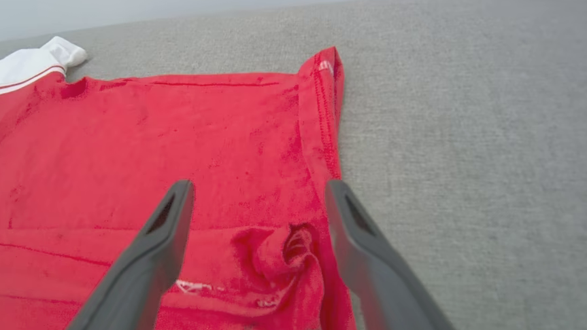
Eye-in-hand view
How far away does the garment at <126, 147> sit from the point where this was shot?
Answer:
8.9in
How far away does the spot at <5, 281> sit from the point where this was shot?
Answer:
6.6in
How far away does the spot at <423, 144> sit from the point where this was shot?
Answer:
8.1in
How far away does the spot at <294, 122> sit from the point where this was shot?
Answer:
8.7in
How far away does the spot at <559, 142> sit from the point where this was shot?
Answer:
7.9in
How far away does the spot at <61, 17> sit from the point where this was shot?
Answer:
22.9in
